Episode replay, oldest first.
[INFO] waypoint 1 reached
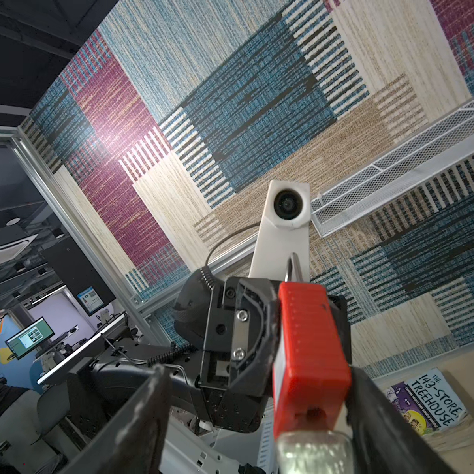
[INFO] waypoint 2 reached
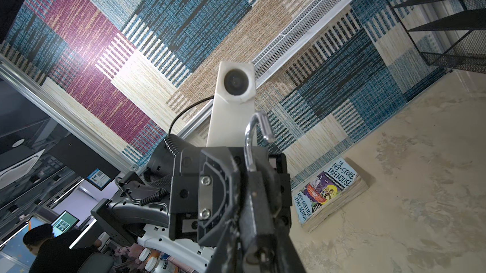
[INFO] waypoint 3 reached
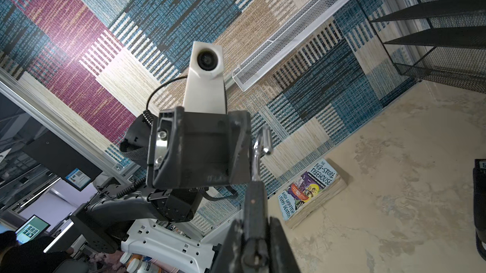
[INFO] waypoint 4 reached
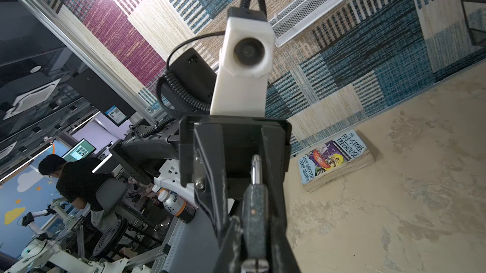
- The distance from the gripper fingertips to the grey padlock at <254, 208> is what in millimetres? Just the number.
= 14
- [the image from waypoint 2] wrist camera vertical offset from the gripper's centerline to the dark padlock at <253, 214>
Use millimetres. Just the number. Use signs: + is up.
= 22
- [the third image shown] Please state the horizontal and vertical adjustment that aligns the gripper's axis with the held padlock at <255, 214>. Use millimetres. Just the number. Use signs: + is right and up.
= 1, 14
